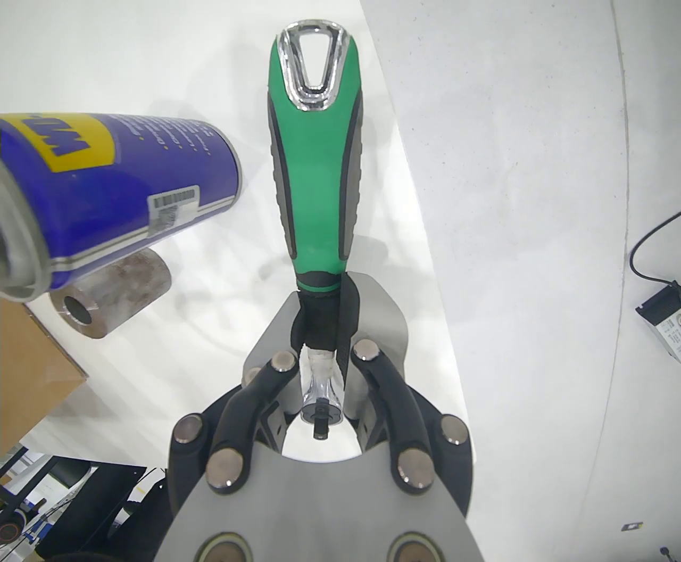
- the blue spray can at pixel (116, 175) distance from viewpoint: 7.0 centimeters
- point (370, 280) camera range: 11.2 centimeters
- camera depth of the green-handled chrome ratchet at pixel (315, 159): 7.7 centimeters
